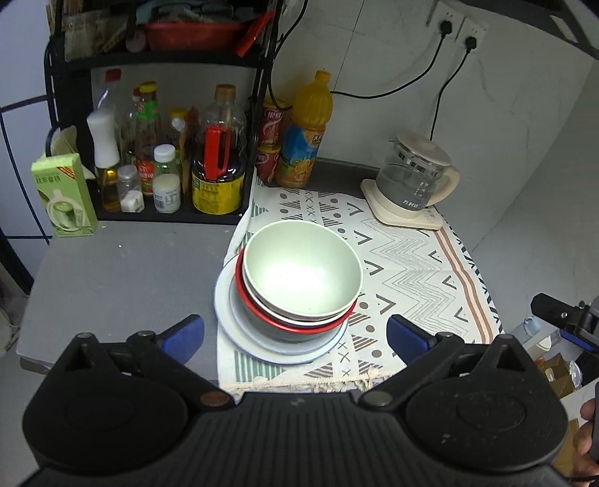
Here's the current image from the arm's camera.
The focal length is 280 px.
**Question:** Locate the pale green bowl and estimate the distance from the camera (cm).
**Answer:** (301, 271), 39 cm

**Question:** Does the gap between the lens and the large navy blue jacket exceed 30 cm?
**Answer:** No large navy blue jacket visible.

**Question:** Find the red-rimmed bowl. Give the pixel, then the depth in cm.
**Answer:** (301, 330), 31 cm

**Question:** From this vantage point, how far off is the patterned cloth at (411, 270)? Use cm. No need to be exact.
**Answer:** 56 cm.

